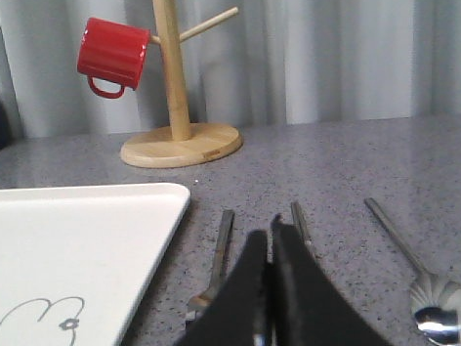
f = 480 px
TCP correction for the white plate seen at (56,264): 15.7 centimetres to the left, then 14.5 centimetres down
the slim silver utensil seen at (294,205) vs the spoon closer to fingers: the spoon
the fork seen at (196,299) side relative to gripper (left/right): left
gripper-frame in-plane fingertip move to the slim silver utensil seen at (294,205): 2.1 centimetres to the right, then 13.9 centimetres down
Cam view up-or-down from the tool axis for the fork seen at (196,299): down
